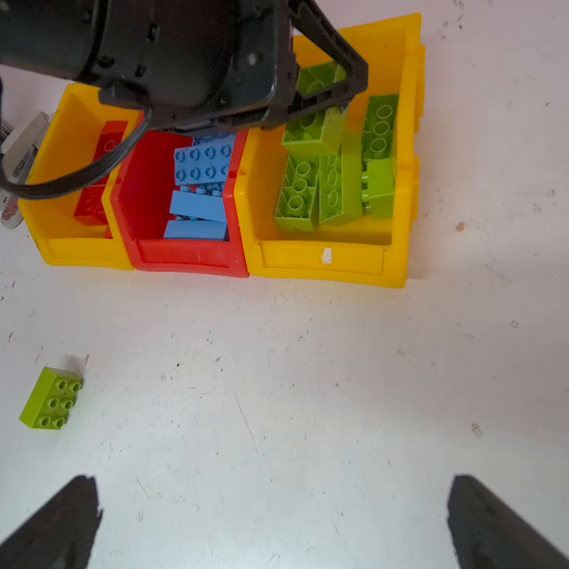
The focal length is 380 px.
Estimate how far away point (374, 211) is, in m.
0.30
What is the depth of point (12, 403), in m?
0.39
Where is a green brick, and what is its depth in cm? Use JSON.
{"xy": [51, 401], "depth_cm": 34.3}
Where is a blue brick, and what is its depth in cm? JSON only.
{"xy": [197, 206], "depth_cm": 32.8}
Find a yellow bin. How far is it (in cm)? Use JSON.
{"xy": [359, 250], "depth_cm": 26.3}
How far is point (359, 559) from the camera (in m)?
0.24
